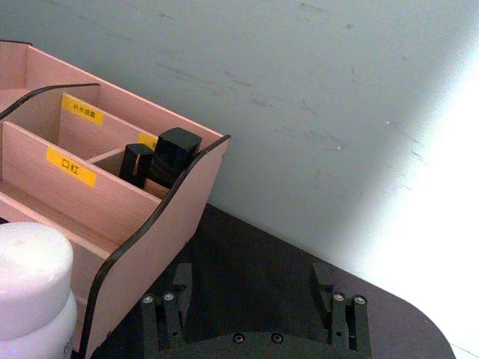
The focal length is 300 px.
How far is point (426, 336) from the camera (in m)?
0.365
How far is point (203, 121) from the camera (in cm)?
41.9
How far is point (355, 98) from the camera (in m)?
0.355
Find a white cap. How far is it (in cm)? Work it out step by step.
Pixel: (35, 252)
Edge pixels: (36, 223), (36, 329)
Size in pixels = 329 − 223 = 106 px
Actual size ≈ 3.9 cm
Depth = focal length × actual size / size in pixels = 300 × 3.9 / 106 = 11.0 cm
